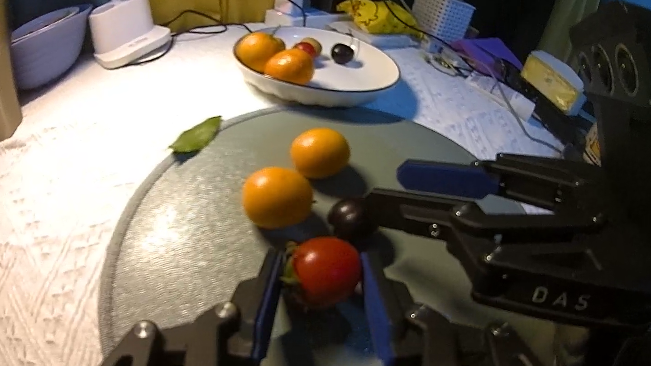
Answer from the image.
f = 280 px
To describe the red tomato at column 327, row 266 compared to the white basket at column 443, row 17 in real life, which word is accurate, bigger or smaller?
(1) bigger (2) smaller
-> (2) smaller
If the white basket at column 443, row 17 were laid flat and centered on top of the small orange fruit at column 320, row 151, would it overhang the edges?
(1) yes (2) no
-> (1) yes
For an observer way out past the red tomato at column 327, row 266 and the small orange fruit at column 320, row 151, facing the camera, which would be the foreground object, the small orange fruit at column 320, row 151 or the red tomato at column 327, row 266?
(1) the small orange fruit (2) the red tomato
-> (1) the small orange fruit
